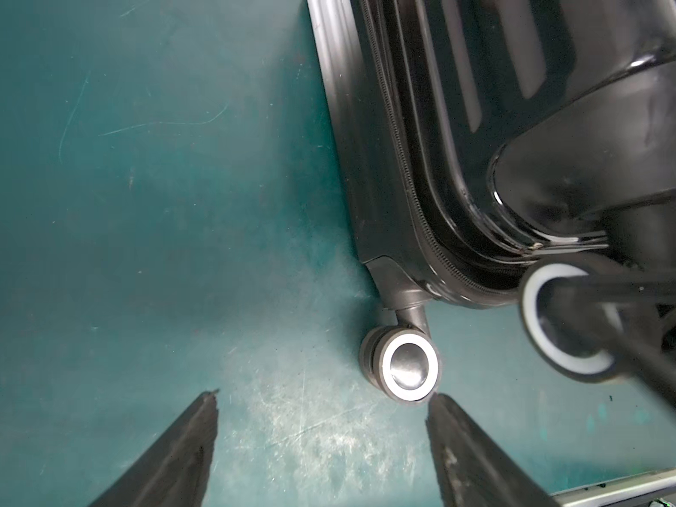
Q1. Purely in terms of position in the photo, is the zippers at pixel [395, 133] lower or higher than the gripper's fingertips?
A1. higher

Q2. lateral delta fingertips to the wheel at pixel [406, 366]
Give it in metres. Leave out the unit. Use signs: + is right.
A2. +0.061

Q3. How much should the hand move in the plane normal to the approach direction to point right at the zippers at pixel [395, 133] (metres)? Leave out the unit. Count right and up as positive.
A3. [+0.046, +0.068]

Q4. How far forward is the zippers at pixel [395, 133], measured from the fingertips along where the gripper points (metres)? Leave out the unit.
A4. 0.140

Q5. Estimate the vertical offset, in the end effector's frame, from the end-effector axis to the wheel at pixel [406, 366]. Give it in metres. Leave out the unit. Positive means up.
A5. -0.083

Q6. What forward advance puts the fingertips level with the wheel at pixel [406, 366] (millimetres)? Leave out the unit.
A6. 96

